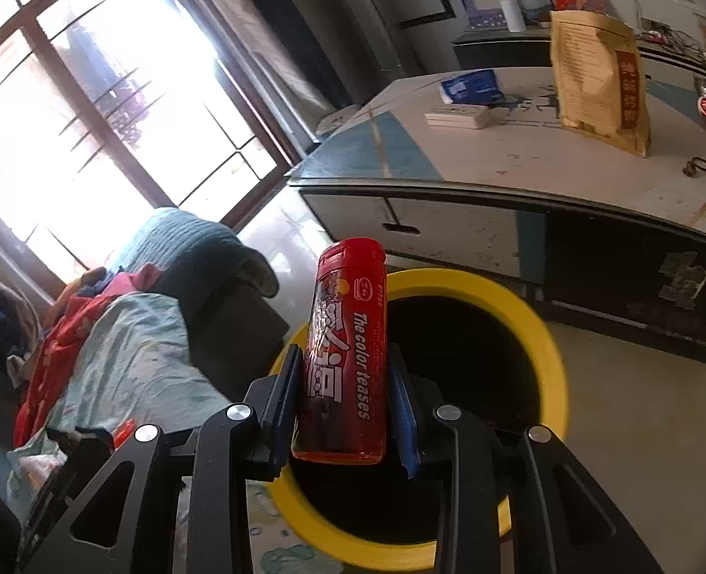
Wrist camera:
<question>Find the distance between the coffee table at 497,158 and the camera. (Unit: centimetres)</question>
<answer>49.3</answer>
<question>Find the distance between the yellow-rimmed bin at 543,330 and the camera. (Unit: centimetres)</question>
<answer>21.0</answer>
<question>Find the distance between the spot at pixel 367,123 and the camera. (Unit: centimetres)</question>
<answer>84.9</answer>
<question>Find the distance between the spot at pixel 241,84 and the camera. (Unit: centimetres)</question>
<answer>153.2</answer>
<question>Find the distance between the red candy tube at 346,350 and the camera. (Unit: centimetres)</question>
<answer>10.7</answer>
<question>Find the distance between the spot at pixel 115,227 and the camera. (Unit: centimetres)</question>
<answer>135.5</answer>
